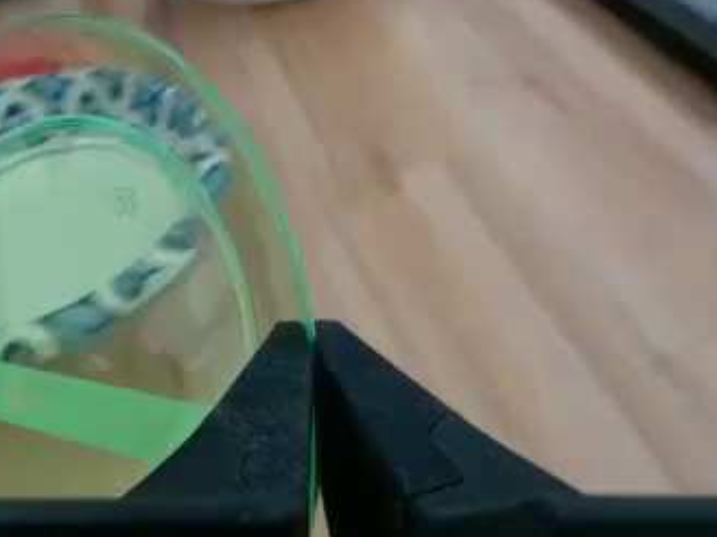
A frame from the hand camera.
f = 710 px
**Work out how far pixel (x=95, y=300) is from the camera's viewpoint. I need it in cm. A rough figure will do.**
13 cm.

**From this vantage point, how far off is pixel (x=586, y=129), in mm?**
344 mm.

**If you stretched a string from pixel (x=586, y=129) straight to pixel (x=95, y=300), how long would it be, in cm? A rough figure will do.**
27 cm.

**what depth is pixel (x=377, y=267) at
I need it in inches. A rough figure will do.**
12 in.

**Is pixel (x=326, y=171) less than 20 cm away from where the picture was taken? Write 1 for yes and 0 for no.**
0

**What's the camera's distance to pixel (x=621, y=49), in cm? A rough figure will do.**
39 cm.

